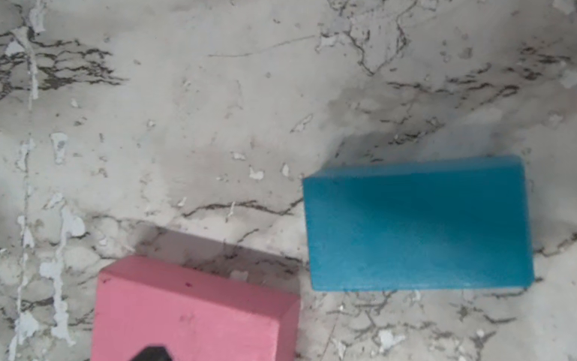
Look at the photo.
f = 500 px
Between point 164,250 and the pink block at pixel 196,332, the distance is 3.1cm.
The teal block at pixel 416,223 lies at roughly 13.1cm from the camera.
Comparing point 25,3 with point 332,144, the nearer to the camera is point 332,144.
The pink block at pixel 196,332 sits 16.2cm from the camera.
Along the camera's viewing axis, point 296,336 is 16.7cm out.
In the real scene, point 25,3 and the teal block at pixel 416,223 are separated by 15.0cm, point to point.
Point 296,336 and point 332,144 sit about 5.7cm from each other.
